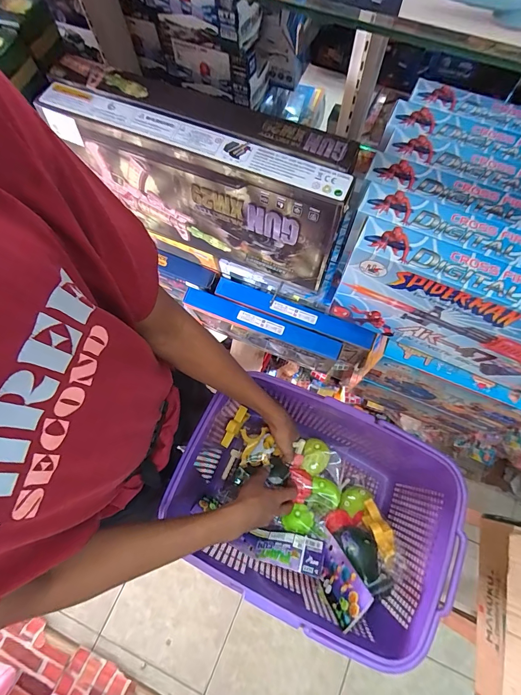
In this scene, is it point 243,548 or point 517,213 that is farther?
point 243,548

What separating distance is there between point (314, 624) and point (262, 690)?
1050mm

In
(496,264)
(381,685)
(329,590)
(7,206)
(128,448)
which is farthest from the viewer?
(381,685)

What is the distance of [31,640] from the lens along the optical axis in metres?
1.14

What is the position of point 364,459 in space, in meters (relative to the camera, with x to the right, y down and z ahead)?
(0.209, 0.225, 0.703)

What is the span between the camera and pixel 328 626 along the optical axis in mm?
456

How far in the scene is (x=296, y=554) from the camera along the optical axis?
57.5 centimetres

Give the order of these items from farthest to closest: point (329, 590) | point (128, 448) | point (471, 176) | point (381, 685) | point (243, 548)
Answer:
point (381, 685) > point (243, 548) > point (329, 590) > point (471, 176) > point (128, 448)

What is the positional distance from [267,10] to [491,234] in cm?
60.3

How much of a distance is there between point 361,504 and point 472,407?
0.887 ft

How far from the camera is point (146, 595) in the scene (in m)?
1.24

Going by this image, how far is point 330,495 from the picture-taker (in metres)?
0.63

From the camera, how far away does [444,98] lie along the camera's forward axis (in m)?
0.48

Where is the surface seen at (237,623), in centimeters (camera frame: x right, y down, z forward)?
(-8.1, 98.7, 124.3)

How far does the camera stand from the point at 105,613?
1.21 m

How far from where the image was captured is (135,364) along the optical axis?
1.066ft

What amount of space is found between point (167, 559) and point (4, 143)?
1.398ft

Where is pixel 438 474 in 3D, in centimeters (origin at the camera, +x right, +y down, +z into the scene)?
(27.0, 19.3, 52.7)

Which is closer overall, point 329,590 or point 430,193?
point 430,193

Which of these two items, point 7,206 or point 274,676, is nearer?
point 7,206

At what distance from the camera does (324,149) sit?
1.432 feet

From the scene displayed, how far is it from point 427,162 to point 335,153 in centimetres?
11.9

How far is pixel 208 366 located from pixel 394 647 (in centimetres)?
43.6
